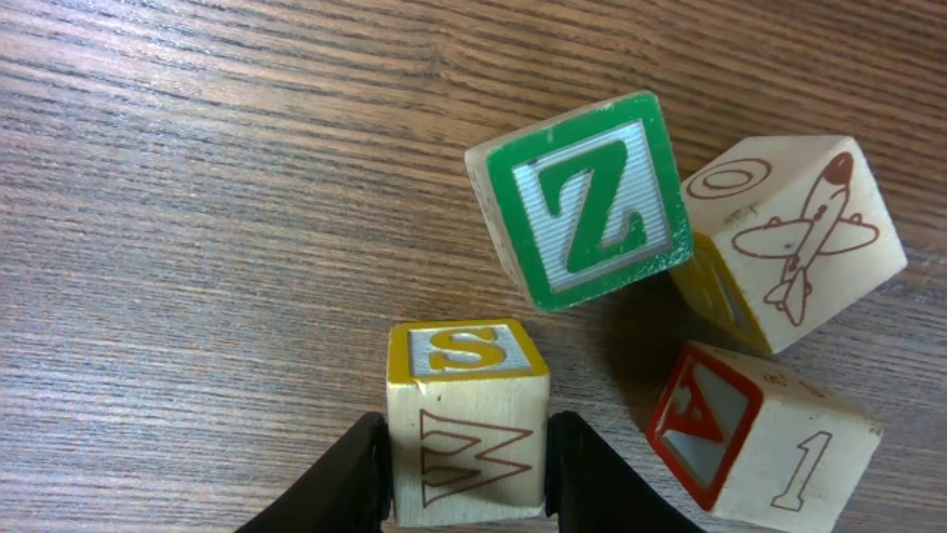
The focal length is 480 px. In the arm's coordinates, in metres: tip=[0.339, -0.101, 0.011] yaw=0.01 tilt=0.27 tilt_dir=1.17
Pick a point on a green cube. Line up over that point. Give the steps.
Green cube: at (573, 178)
Where the gripper would land: (469, 438)
Error right in the picture ≈ 0.017 m
Error up in the picture ≈ 0.051 m
Picture right, in the arm's axes = (cos(yaw), sin(yaw)) = (cos(0.01), sin(0.01)) = (1.000, 0.010)
Picture up, in the arm's axes = (-sin(yaw), cos(yaw)) = (-0.010, 1.000)
Move = error right × picture right + error up × picture up = 0.017 × (1.000, 0.010) + 0.051 × (-0.010, 1.000) = (0.016, 0.051) m
Goal = tip + move = (0.339, -0.101) + (0.016, 0.051) = (0.355, -0.050) m
Length of the move = √(0.016² + 0.051²) = 0.053 m
Lined up before moving (within 0.02 m)? 0.053 ≥ 0.02, so no
